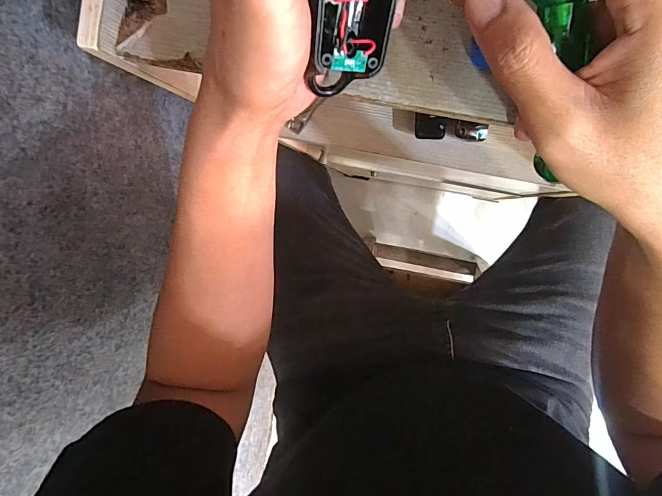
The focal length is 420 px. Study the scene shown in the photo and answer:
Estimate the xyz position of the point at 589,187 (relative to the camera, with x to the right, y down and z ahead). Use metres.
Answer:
(0.110, -0.026, 0.166)

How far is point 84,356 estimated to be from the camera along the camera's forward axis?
0.448 meters

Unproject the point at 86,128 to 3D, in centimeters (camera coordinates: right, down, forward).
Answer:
(-21.4, -10.7, 38.9)

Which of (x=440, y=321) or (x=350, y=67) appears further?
(x=440, y=321)

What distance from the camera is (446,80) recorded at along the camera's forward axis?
215 millimetres

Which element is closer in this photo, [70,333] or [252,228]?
[252,228]

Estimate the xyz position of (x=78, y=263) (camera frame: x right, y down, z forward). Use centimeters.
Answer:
(-23.1, 1.3, 41.2)

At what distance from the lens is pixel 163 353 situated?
33.1 centimetres

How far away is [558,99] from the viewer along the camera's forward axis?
14.9 centimetres

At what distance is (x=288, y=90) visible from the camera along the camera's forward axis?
18.3 cm

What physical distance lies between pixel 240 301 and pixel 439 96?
0.190 m

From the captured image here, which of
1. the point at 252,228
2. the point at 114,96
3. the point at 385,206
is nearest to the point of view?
the point at 252,228

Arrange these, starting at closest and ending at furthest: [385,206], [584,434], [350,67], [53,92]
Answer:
[350,67]
[53,92]
[584,434]
[385,206]

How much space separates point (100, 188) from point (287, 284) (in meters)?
0.233

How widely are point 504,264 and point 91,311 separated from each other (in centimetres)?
49.1

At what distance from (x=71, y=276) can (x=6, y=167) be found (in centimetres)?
11.5

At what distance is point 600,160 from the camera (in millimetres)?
154

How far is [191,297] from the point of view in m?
0.285

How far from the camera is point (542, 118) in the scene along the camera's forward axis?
0.155 metres

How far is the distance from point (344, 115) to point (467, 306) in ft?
0.936

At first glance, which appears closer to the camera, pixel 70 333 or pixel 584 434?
pixel 70 333

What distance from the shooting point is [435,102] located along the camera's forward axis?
21.8 centimetres

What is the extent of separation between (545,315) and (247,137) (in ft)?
1.443
